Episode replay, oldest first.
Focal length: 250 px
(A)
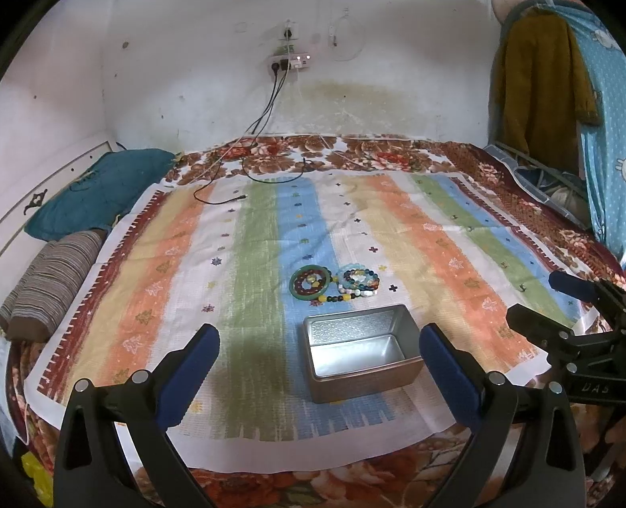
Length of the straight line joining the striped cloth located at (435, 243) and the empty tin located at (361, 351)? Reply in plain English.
The direct distance between the striped cloth located at (435, 243) and the empty tin located at (361, 351) works out to 35.0 centimeters.
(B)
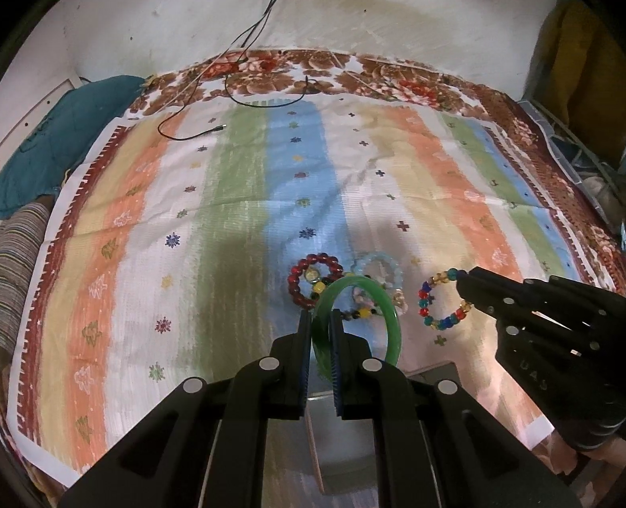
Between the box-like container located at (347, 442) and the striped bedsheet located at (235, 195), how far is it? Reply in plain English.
The straight-line distance between the striped bedsheet located at (235, 195) and the box-like container located at (347, 442) is 34.9 centimeters.
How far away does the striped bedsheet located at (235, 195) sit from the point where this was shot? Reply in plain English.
Along the camera's viewing axis, the striped bedsheet located at (235, 195) is 35.9 centimeters out.
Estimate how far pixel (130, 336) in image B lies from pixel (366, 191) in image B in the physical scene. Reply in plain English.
The actual distance between pixel (366, 191) in image B and pixel (130, 336) in image B is close to 39.5 centimeters.
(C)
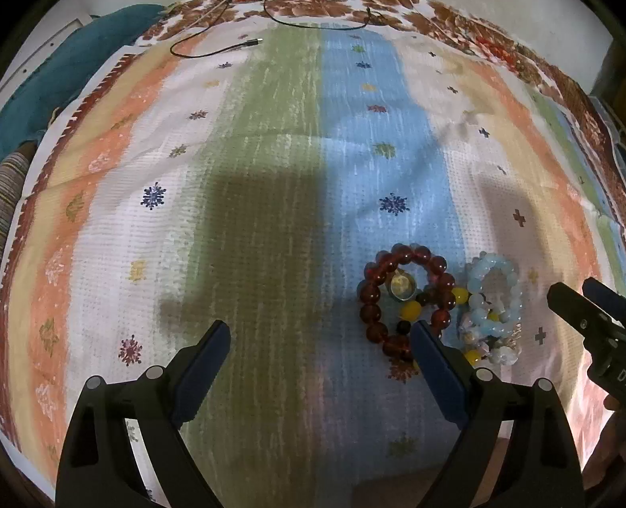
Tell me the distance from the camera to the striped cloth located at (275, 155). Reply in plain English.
The distance from the camera to the striped cloth located at (275, 155) is 18.4 centimeters.
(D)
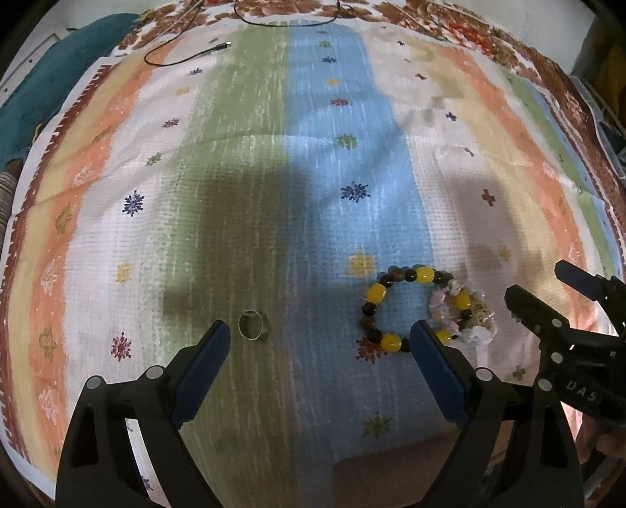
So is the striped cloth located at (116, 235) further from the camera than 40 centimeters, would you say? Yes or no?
No.
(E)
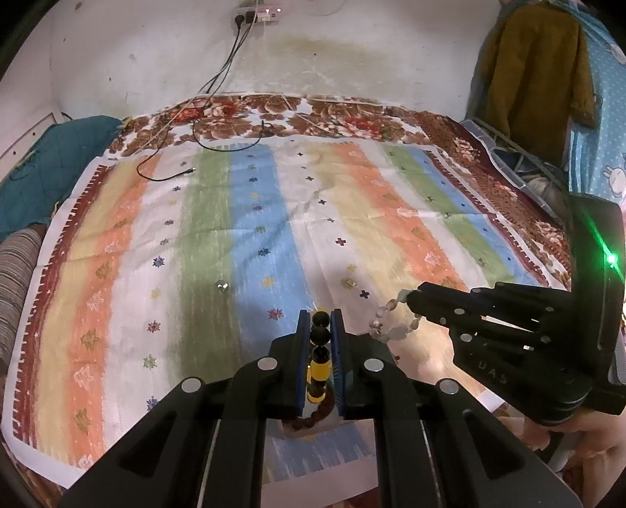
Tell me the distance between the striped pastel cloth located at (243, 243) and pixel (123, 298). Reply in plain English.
The real-world distance between the striped pastel cloth located at (243, 243) and pixel (123, 298) is approximately 23.6 centimeters.
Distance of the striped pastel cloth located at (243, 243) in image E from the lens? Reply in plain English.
The image puts the striped pastel cloth located at (243, 243) in image E at a depth of 42.2 centimeters.
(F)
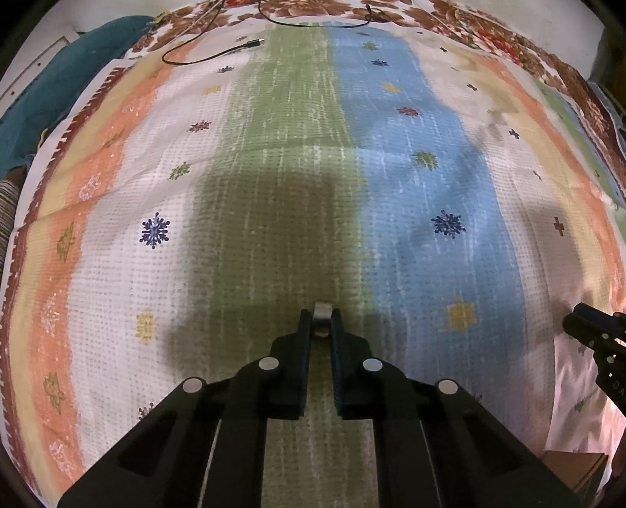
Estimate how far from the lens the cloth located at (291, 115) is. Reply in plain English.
From the viewpoint of this photo, the cloth located at (291, 115) is 18.1 centimeters away.
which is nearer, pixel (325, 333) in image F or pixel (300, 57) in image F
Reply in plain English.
When pixel (325, 333) in image F and pixel (300, 57) in image F are compared by distance to the camera, the closer is pixel (325, 333) in image F.
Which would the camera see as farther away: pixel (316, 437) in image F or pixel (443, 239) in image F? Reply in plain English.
When pixel (316, 437) in image F and pixel (443, 239) in image F are compared by camera distance, the farther is pixel (443, 239) in image F.
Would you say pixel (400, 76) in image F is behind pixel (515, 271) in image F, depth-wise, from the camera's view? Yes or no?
Yes.
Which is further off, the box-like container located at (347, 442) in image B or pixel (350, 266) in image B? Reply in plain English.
Between the box-like container located at (347, 442) in image B and pixel (350, 266) in image B, the greater distance from the camera belongs to pixel (350, 266) in image B.
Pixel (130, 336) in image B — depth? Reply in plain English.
The depth of pixel (130, 336) in image B is 22.5 centimeters.
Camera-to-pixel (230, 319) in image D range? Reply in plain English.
Pixel (230, 319) in image D has a depth from the camera of 14.9 centimeters.
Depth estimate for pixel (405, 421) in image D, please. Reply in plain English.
The estimated depth of pixel (405, 421) in image D from the camera is 13.3 centimeters.
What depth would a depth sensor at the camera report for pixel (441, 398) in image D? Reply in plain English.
Pixel (441, 398) in image D is at a depth of 7.3 centimeters.
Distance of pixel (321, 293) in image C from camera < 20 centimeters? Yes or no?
Yes.
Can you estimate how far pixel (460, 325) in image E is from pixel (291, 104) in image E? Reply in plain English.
Straight-line distance, pixel (291, 104) in image E to pixel (460, 325) in image E: 96.8 centimeters.
